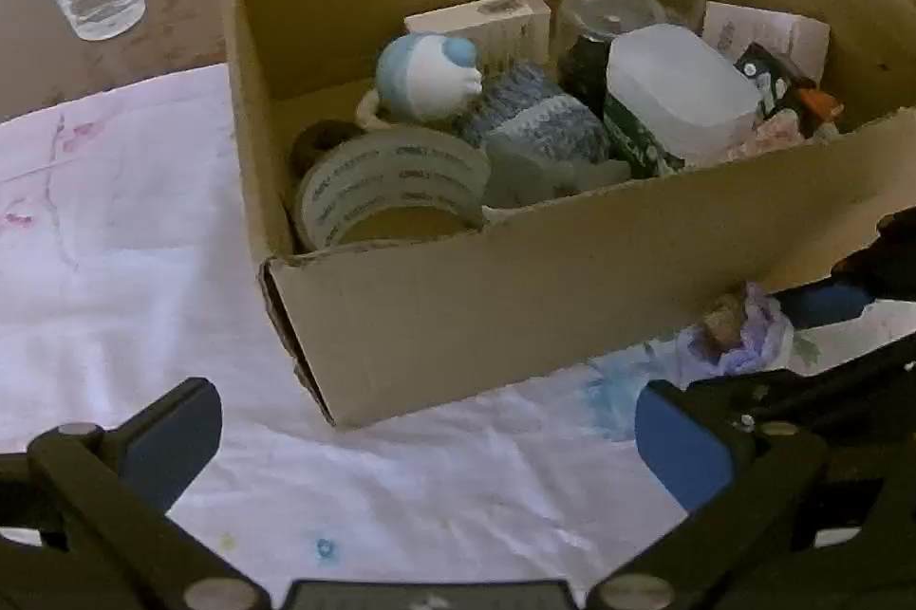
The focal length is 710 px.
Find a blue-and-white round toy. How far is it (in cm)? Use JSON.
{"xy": [428, 77], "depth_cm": 32.2}
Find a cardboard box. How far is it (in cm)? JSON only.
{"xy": [386, 329], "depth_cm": 21.7}
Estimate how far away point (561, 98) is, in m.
0.310
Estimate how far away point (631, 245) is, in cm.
21.5
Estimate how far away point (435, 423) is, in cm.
26.5
